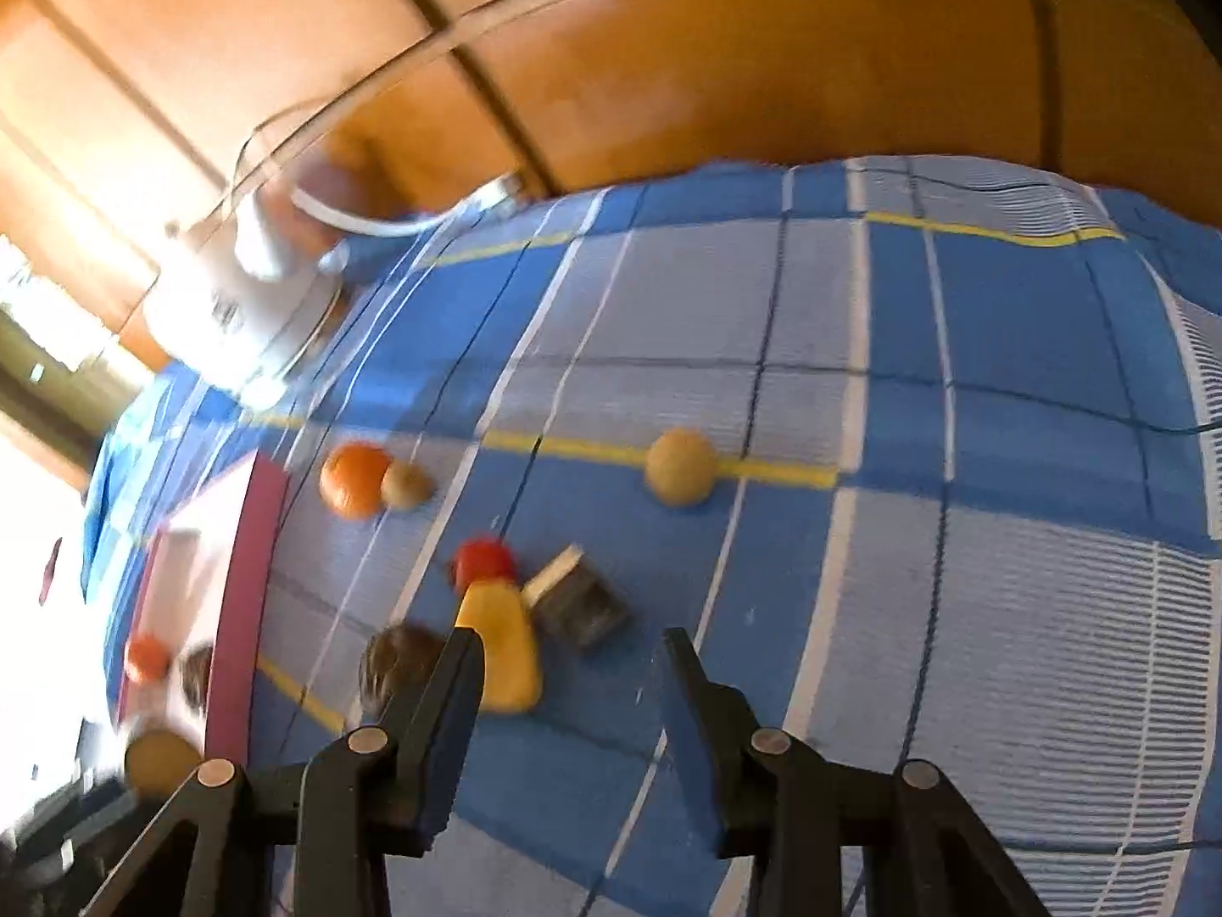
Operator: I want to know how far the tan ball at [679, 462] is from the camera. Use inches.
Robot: 7 inches.
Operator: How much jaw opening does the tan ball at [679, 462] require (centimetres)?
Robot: Close to 3 centimetres.
